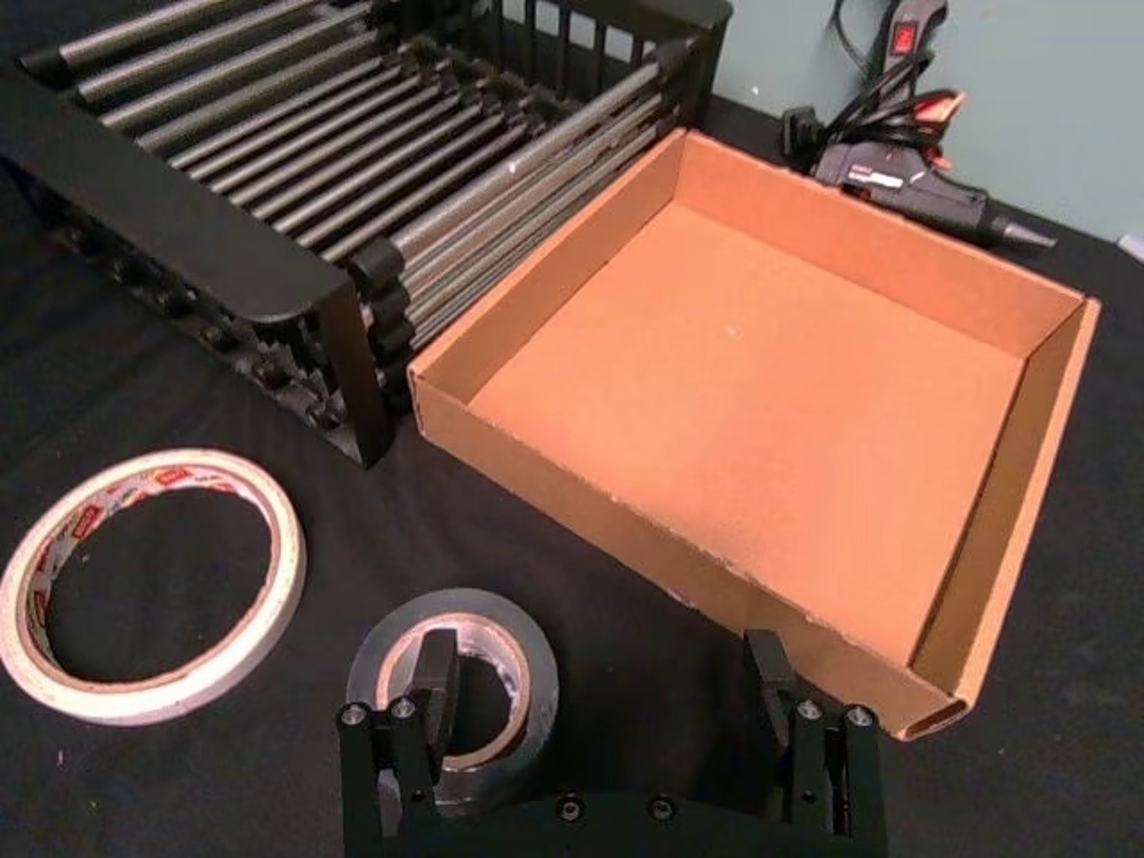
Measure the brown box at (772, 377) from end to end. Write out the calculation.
Actual span: about 20.3 cm
Edges: (553, 238), (1028, 540)
Apparent span = sqrt((1028 - 553)^2 + (540 - 238)^2) = 563 px
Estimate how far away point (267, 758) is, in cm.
20.7
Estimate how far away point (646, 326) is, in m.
0.32
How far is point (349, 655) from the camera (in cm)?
22.6
